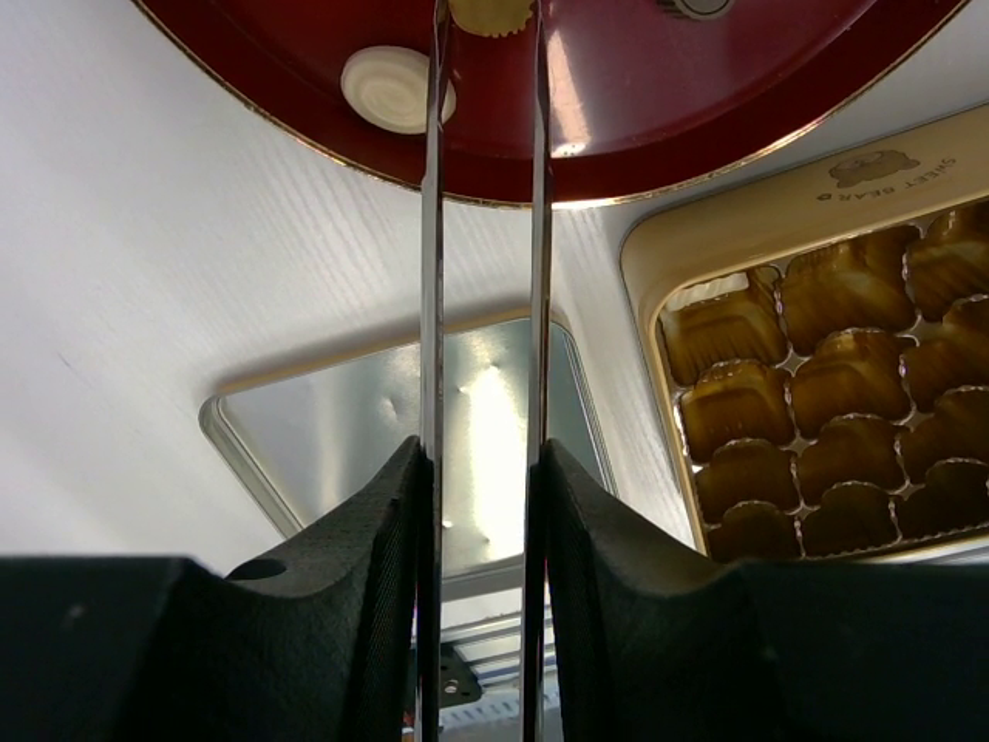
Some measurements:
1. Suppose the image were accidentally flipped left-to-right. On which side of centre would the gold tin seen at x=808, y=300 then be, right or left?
Left
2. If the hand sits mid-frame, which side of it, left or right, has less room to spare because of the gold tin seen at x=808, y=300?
Right
